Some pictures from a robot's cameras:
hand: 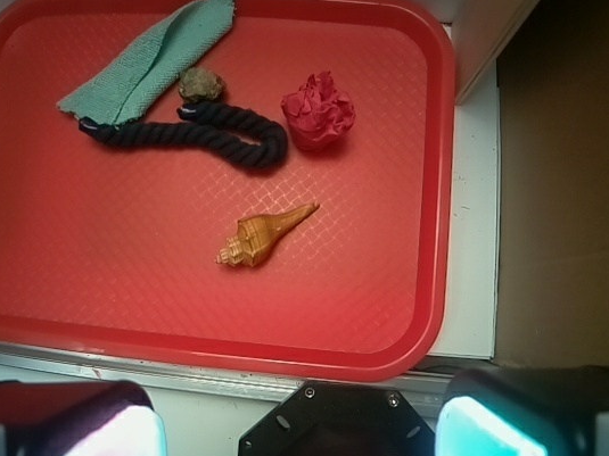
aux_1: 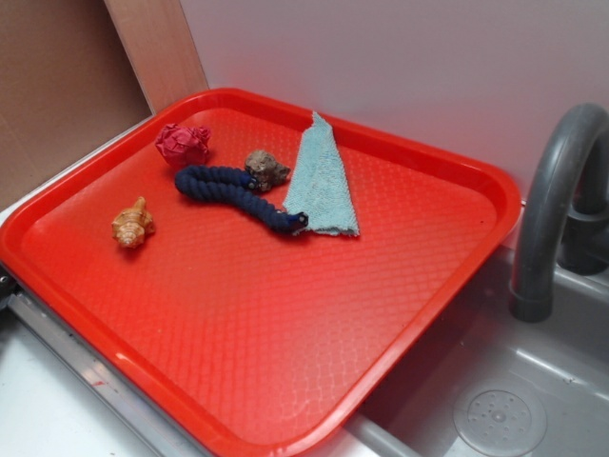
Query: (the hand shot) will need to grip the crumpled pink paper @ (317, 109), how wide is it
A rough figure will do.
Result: 5cm.
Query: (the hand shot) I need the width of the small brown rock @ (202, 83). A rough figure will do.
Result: 3cm.
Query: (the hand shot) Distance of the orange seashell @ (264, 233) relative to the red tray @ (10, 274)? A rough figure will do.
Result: 22cm.
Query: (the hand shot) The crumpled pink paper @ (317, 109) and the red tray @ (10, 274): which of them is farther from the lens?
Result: The red tray.
